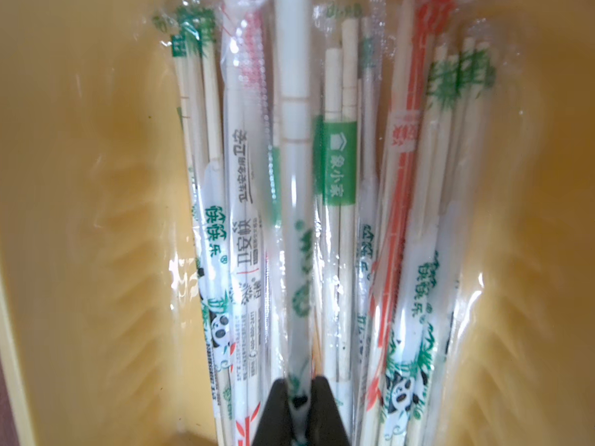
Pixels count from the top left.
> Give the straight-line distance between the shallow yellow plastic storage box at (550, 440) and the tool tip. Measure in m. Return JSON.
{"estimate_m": 0.075}
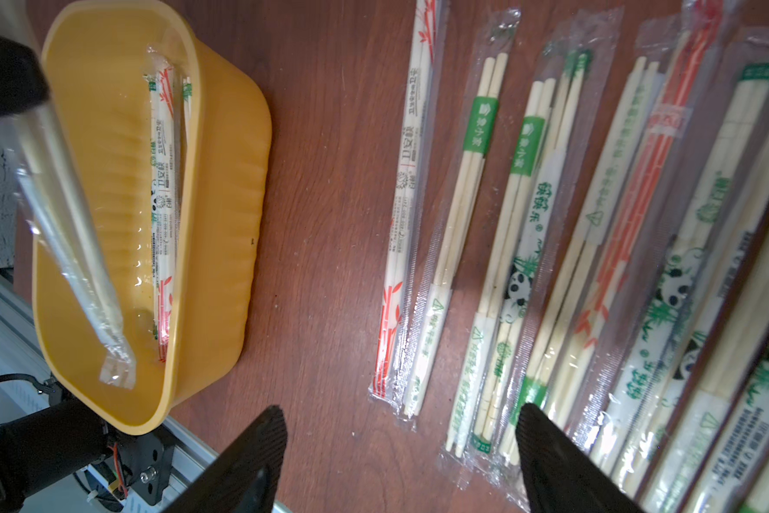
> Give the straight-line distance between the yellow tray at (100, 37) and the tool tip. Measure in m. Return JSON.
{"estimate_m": 0.302}
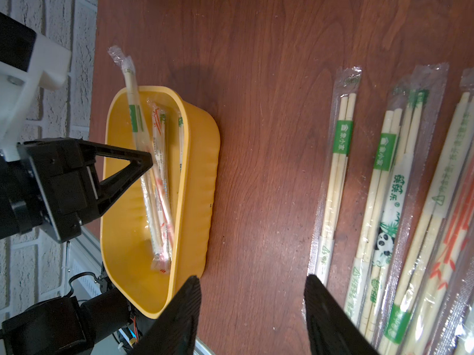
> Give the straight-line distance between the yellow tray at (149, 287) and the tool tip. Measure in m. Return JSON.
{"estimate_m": 0.241}
